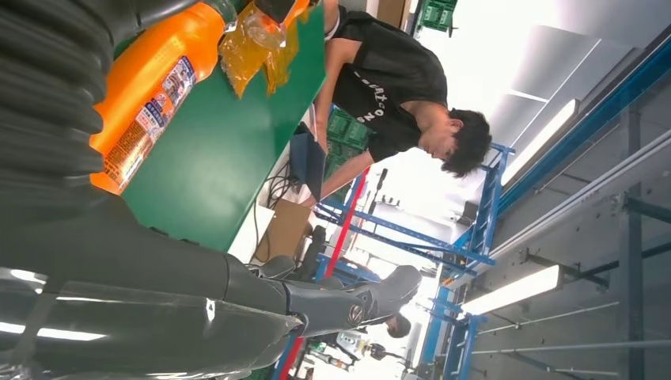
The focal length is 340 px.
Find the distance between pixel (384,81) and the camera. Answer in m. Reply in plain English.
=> From the viewpoint of this photo, pixel (384,81) is 1.24 metres away.
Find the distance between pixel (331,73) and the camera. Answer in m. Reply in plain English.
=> From the viewpoint of this photo, pixel (331,73) is 1.23 metres away.
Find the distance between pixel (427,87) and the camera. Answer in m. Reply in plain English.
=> From the viewpoint of this photo, pixel (427,87) is 1.21 metres away.
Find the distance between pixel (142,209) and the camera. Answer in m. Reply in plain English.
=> From the viewpoint of this photo, pixel (142,209) is 0.50 metres away.
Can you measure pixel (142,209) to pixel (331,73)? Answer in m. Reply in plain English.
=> Going straight from pixel (142,209) to pixel (331,73) covers 0.91 metres.
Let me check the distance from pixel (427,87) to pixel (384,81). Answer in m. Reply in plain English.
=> distance from pixel (427,87) to pixel (384,81) is roughly 0.16 metres
